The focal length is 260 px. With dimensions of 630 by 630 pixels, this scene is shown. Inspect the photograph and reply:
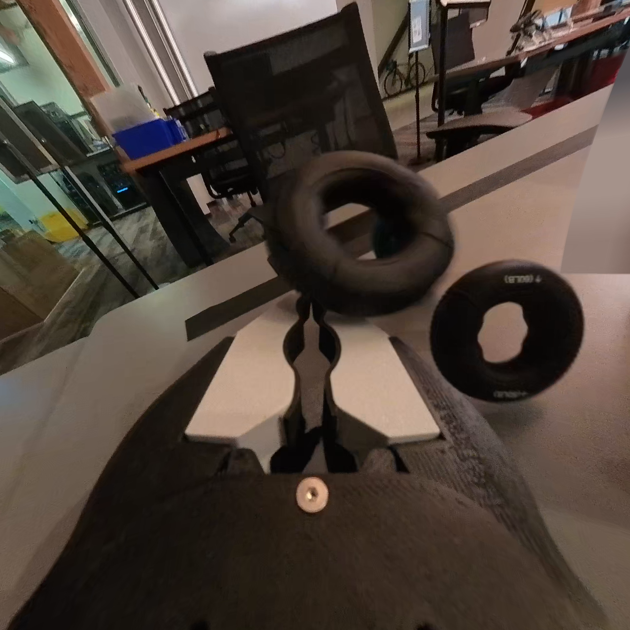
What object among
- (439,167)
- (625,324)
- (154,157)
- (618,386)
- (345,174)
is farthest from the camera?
(154,157)

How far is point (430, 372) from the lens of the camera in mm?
82

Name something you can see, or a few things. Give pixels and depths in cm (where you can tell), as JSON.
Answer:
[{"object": "mesh office chair", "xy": [300, 112]}, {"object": "grey table", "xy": [102, 392], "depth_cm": 26.9}, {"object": "dark strip", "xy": [238, 313], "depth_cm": 31.0}]

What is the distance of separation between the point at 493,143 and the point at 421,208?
584 mm

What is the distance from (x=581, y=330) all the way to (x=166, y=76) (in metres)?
4.496

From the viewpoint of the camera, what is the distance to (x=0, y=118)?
1.211 meters

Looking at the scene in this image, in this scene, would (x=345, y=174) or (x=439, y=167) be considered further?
(x=439, y=167)

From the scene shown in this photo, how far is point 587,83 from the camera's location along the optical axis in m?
2.341

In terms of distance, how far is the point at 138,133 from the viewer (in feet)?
3.641

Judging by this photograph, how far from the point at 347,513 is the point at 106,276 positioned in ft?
11.988

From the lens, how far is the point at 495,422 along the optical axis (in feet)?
0.494

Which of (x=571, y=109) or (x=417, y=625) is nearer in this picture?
(x=417, y=625)

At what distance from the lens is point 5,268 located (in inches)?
88.29

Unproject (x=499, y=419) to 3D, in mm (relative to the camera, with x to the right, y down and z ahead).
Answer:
(106, 60, 151)

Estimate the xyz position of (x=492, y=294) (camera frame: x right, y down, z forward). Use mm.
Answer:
(76, -9, 114)

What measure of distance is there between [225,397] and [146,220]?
5.604 meters

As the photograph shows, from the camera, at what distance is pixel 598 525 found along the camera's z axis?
0.364 ft

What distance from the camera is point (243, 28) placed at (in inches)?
126.53
